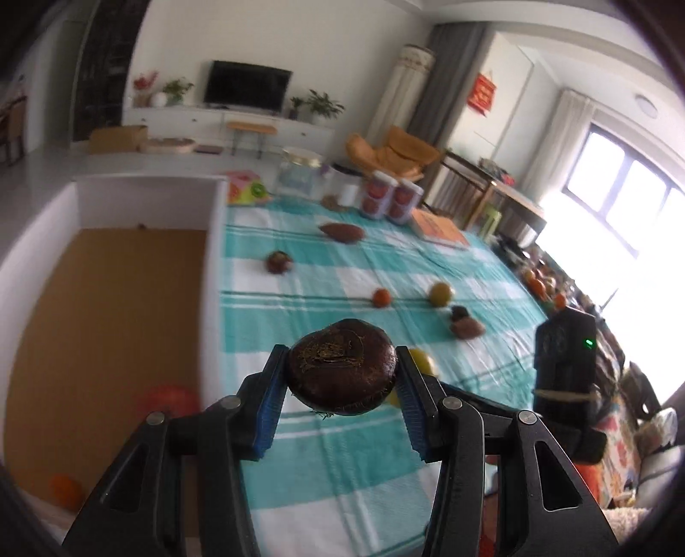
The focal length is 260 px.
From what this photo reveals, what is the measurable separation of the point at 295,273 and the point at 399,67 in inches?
116.28

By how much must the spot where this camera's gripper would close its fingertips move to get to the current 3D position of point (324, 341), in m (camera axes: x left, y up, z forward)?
(0.005, 0.012, -0.025)

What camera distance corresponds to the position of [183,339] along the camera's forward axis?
0.859 feet

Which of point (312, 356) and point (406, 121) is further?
point (406, 121)

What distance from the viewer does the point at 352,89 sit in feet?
7.780

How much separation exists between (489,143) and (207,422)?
3.317 meters

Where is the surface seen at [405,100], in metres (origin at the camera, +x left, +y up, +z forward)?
(-0.716, 1.961, 2.274)

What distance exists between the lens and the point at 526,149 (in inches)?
97.36

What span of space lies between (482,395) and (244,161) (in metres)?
2.513

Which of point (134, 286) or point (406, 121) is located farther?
point (406, 121)

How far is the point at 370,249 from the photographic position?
1.844 ft

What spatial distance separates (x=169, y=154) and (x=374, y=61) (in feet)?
7.840

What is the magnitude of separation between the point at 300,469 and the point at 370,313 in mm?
257

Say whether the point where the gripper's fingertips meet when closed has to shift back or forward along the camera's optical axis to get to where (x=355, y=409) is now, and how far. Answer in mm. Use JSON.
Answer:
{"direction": "back", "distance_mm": 41}

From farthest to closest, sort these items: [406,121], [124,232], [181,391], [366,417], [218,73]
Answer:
[406,121] → [218,73] → [124,232] → [366,417] → [181,391]

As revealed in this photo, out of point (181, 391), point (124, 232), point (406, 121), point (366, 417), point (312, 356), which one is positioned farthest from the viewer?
point (406, 121)

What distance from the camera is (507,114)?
2.112m

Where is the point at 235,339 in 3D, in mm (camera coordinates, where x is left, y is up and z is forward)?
(124, -66, 296)

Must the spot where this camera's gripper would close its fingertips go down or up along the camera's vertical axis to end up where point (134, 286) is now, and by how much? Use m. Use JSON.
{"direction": "up", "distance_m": 0.031}

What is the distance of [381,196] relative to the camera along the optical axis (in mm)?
641

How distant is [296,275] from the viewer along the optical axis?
42.0cm

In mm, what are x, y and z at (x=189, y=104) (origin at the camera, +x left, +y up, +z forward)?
(1565, 1874, 1967)

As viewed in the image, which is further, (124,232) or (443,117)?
(443,117)

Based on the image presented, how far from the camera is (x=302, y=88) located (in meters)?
2.232

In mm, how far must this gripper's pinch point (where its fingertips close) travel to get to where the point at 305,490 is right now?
175

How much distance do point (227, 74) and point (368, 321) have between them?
2873 mm

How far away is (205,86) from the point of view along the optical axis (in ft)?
6.228
